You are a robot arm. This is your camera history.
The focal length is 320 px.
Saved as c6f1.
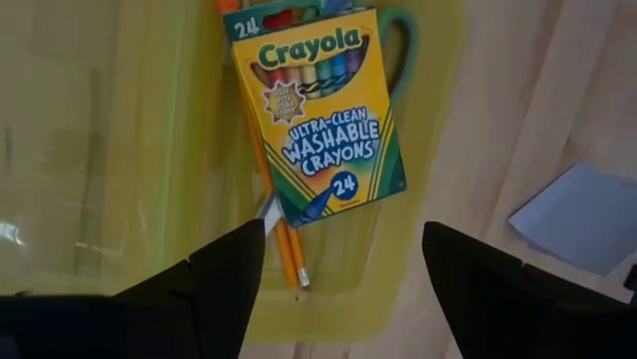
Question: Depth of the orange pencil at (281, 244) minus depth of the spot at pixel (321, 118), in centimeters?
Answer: 5 centimeters

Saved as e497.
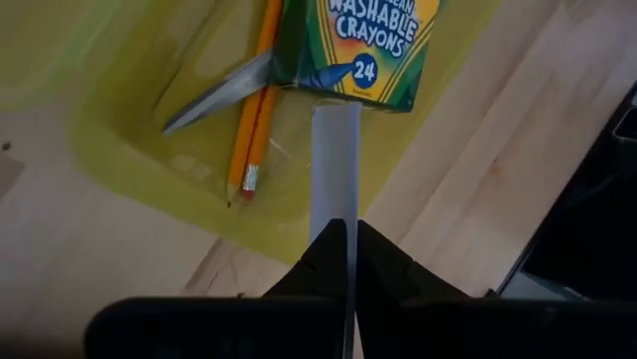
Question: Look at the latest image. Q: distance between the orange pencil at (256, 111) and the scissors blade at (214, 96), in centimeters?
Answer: 2 centimeters

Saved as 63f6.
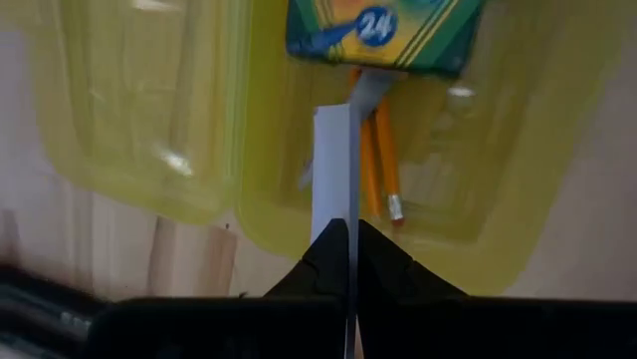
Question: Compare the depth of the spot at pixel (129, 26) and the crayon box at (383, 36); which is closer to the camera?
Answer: the crayon box at (383, 36)

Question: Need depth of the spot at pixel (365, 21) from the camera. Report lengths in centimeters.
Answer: 12 centimeters

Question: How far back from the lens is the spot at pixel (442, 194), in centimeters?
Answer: 17 centimeters

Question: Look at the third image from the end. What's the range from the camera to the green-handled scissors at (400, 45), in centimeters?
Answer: 20 centimeters

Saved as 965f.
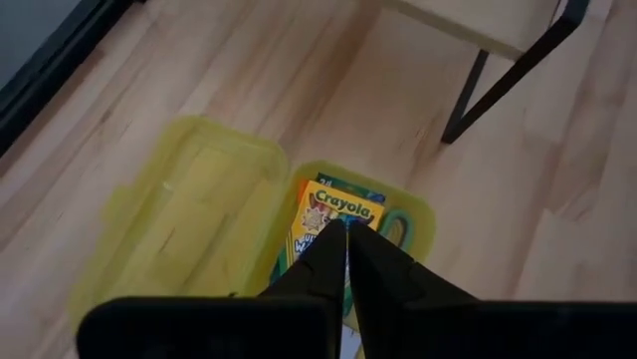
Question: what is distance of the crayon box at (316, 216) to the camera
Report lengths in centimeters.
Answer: 28 centimeters

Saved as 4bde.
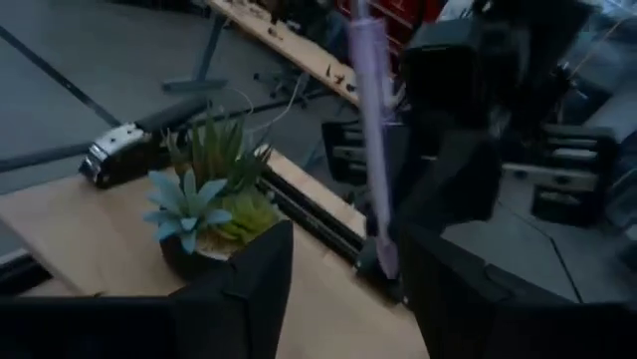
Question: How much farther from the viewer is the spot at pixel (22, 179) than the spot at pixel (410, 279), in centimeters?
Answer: 119 centimeters

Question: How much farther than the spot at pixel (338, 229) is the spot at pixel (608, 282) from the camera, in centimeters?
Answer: 242 centimeters

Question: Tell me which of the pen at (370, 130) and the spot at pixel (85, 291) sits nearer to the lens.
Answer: the pen at (370, 130)

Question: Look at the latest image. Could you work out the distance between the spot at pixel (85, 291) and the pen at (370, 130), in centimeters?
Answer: 23 centimeters

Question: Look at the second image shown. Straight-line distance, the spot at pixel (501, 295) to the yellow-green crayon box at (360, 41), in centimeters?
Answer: 38 centimeters

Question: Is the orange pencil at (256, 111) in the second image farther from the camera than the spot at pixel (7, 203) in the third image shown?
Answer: no

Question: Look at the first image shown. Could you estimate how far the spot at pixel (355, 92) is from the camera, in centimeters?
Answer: 17 centimeters

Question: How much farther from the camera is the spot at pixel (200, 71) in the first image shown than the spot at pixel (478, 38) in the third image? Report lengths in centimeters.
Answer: 3 centimeters

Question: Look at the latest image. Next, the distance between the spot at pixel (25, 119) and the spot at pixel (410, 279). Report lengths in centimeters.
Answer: 203 centimeters

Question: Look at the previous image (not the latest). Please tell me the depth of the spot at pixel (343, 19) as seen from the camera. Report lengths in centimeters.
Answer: 39 centimeters

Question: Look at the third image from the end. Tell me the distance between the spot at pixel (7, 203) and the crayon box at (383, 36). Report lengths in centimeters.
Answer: 29 centimeters

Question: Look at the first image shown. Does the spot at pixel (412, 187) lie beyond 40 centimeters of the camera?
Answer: no

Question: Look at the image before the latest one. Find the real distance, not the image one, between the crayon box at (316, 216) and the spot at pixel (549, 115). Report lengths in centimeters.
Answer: 29 centimeters

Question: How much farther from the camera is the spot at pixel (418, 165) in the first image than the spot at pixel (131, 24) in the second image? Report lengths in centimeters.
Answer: 10 centimeters

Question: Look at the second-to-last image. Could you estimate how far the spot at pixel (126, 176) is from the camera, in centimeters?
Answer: 32 centimeters

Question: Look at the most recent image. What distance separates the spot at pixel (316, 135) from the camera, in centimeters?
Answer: 279 centimeters

